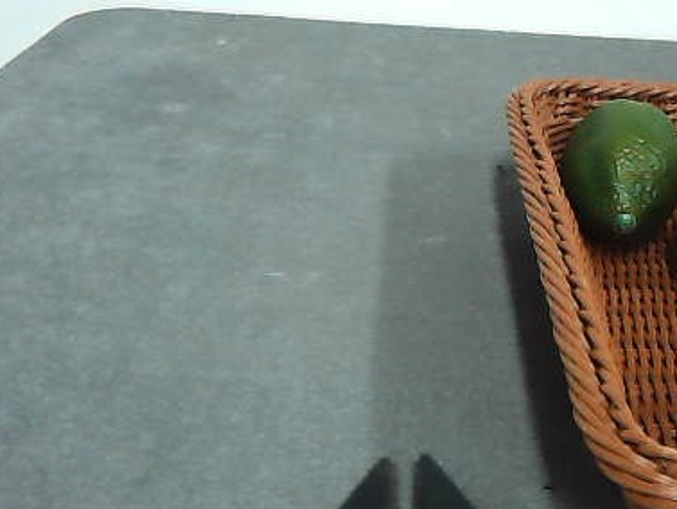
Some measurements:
How long would a straight line from the basket @ 609,376 to the avocado @ 625,169 be in meters? Digits only. Answer: 0.155
Along the viewing direction, how far away is the basket @ 609,376 in meters? Digits only. Answer: 0.222
Along the viewing direction, how far away is the avocado @ 625,169 in meters? Digits only. Answer: 0.350
Tell me the distance between the camera and the spot at 270,132. Answer in meters. Digits only. Answer: 0.508
Of the spot at 35,169 and the spot at 548,184, which lies nearer to the camera? Answer: spot at 548,184
For the spot at 609,353 and the spot at 67,419, which is farther from the camera? Answer: spot at 67,419
